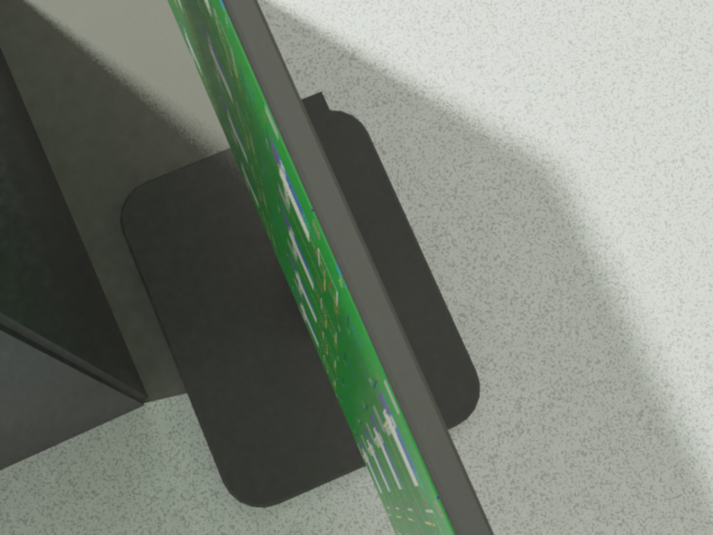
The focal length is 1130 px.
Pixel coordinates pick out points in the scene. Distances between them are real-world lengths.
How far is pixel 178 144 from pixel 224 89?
28.7 cm

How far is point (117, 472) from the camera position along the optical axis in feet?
2.28

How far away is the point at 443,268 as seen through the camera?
72.5cm

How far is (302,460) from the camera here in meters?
0.69

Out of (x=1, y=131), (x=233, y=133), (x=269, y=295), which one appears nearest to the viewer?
(x=233, y=133)

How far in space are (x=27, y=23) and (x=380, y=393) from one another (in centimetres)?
52.8

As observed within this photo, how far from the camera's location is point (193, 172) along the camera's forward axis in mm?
724

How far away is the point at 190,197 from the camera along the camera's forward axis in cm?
72.1

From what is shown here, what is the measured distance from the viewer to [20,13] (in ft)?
2.48

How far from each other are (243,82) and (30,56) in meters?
0.45

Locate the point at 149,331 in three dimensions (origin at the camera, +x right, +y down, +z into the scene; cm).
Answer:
(-13.0, 4.0, 71.3)

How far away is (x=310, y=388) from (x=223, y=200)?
0.432 feet

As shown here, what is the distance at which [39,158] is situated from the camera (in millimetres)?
693

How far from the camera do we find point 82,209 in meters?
0.73

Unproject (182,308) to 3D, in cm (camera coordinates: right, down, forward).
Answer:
(-10.9, 2.6, 70.6)

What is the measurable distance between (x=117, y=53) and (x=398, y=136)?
19.4 cm

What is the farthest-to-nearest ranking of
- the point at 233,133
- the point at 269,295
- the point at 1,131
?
the point at 269,295, the point at 1,131, the point at 233,133

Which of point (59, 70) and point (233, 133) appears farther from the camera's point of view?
point (59, 70)

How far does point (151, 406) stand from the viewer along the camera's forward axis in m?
0.70

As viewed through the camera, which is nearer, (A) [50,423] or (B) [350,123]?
(A) [50,423]

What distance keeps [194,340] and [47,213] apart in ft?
0.43

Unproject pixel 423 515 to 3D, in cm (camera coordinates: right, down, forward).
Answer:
(2.1, 7.6, 34.8)

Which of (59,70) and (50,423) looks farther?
(59,70)
